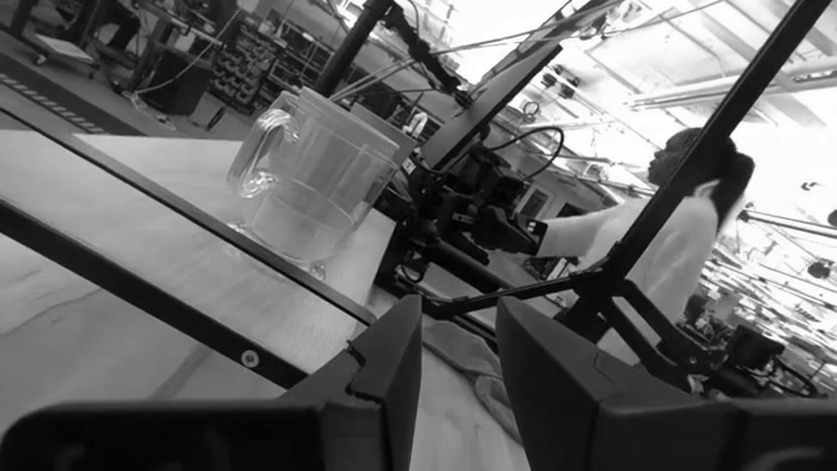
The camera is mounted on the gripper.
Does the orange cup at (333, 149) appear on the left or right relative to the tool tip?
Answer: left
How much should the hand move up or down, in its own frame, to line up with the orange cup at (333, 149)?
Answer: 0.6 inches up
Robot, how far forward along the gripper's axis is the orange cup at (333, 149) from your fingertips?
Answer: 7.8 inches
